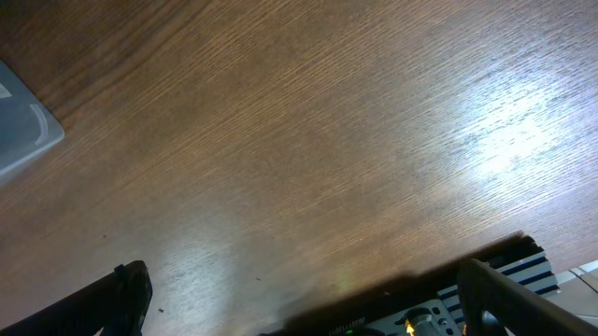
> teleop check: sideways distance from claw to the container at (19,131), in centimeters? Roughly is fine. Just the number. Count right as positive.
-23
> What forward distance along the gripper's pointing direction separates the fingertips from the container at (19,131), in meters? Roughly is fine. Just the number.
0.17
